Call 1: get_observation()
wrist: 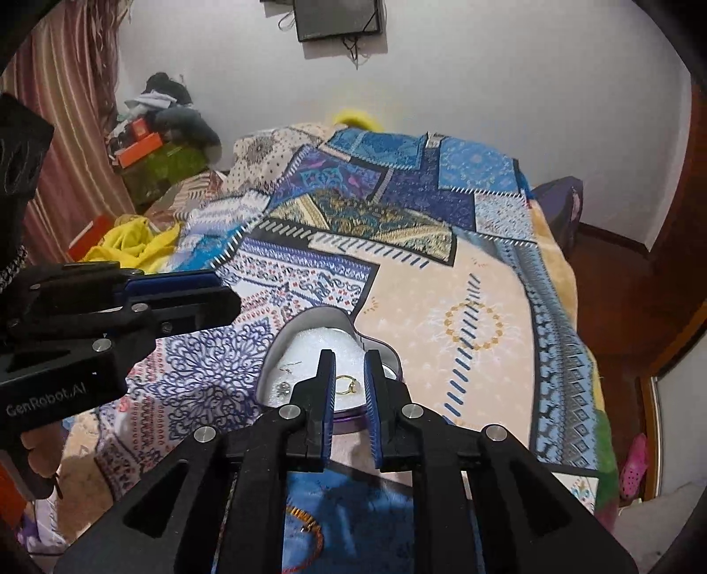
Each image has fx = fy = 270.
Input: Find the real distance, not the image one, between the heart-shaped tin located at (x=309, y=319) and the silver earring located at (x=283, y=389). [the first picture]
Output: ~2.6 inches.
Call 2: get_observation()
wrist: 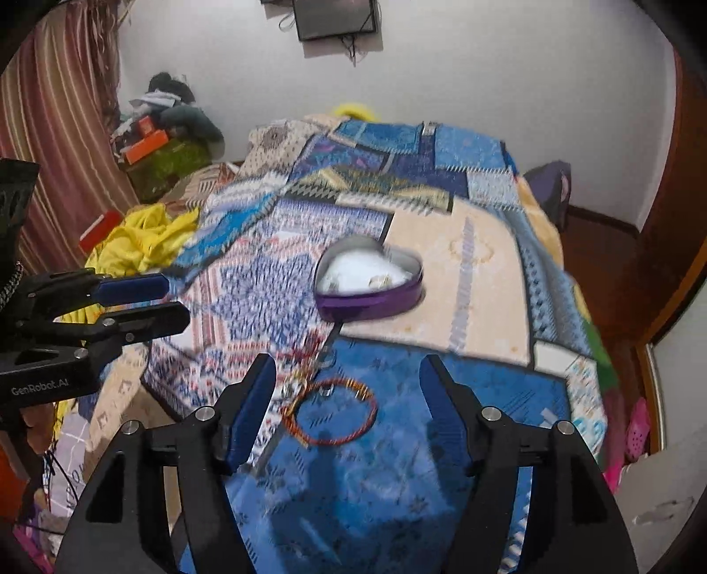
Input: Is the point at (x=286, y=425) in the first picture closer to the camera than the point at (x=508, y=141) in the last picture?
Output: Yes.
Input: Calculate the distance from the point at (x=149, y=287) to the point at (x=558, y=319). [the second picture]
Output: ~13.4 inches.
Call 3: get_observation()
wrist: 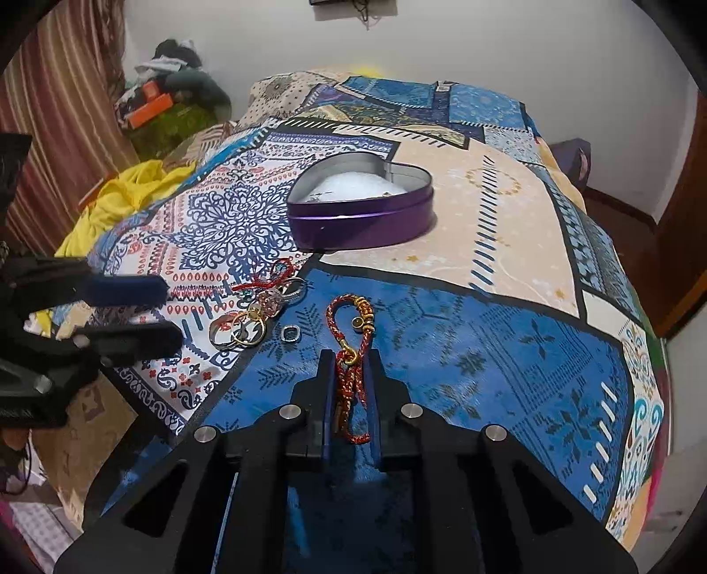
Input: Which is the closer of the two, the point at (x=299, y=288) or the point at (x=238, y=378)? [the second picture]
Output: The point at (x=238, y=378).
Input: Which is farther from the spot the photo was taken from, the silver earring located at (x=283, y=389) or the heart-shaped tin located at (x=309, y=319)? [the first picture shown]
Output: The heart-shaped tin.
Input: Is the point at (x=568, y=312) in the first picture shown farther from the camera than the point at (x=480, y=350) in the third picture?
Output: Yes.
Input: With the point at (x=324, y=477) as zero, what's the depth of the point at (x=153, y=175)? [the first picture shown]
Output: ~40.6 inches.
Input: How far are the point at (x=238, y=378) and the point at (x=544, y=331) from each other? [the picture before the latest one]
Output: ~10.4 inches.
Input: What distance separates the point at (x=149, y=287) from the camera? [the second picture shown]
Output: ~6.0 inches.
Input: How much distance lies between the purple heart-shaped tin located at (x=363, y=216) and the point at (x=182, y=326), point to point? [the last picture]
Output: ~5.0 inches.
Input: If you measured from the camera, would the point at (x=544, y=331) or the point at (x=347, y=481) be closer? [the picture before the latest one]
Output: The point at (x=347, y=481).
